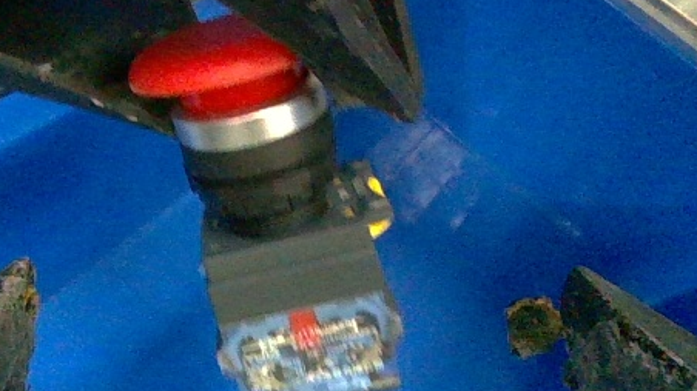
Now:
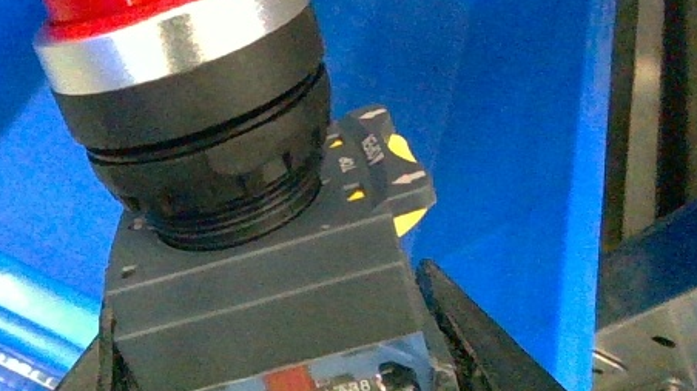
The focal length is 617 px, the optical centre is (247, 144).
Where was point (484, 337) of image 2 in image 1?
on the gripper
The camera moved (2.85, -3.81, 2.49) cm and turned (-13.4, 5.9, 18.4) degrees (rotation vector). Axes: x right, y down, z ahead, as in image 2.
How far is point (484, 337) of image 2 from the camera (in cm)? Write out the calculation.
Match in image 1: it moves with the camera, so can't triangulate
Depth by eye ≈ 7.8 cm
